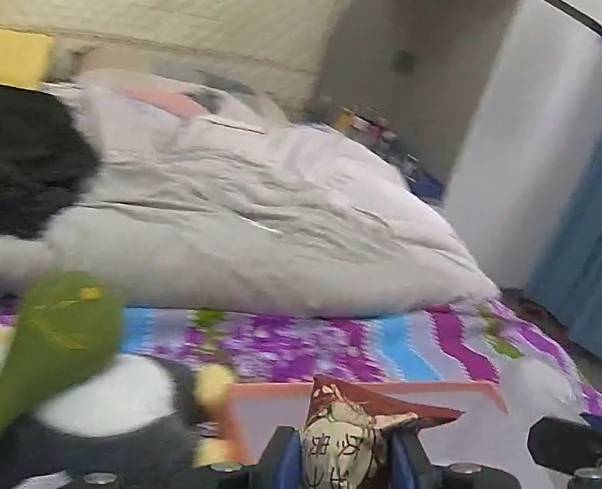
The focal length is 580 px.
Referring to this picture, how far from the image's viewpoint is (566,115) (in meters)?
2.122

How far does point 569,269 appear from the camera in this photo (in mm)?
2416

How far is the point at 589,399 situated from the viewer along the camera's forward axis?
0.848 m

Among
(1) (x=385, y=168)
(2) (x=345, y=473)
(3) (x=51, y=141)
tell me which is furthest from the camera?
(1) (x=385, y=168)

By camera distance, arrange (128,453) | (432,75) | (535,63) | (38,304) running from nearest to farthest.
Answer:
(128,453), (38,304), (535,63), (432,75)

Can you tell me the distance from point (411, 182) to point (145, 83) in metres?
0.971

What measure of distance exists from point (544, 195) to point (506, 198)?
8.93 inches

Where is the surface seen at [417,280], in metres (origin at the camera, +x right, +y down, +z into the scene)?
(0.200, 0.061, 0.978)

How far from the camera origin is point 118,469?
407 millimetres

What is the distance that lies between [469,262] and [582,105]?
1.337 meters

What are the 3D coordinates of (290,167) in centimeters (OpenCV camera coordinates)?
(-2.4, -16.9, 125.9)

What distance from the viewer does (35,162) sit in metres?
0.867

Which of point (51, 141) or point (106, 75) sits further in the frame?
point (106, 75)

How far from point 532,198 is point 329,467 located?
2.371 m

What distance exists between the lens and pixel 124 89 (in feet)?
3.935

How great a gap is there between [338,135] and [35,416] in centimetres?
120.9

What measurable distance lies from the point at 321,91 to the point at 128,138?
1198mm

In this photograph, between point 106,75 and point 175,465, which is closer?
point 175,465

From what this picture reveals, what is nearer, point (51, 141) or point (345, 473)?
point (345, 473)

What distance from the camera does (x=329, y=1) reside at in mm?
1999

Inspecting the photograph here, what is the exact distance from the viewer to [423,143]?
2.204 metres

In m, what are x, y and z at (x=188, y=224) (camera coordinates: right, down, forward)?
(-0.157, -0.029, 0.793)

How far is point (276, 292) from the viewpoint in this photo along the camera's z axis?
2.573 feet
